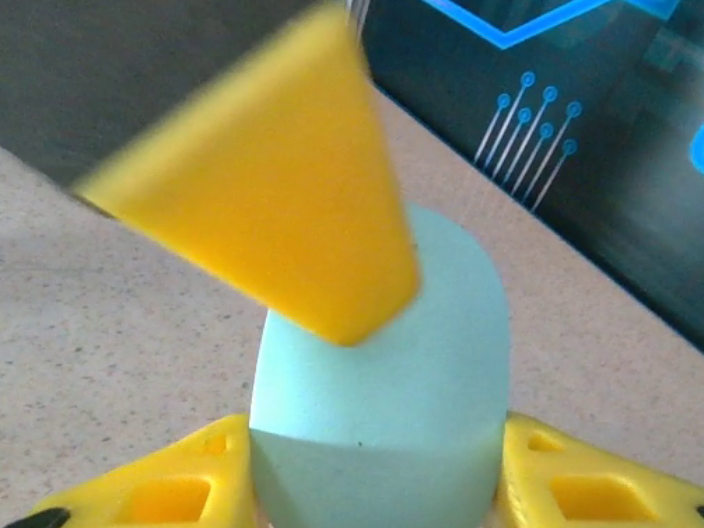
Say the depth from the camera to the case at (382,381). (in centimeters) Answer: around 8.4 cm
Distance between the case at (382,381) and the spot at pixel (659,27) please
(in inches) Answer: around 23.3 in
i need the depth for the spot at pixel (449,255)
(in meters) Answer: around 0.091 m
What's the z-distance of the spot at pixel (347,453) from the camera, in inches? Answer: around 3.2 in
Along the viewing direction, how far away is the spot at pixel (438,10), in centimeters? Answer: around 73.9 cm
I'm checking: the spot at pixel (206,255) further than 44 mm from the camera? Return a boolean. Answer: true
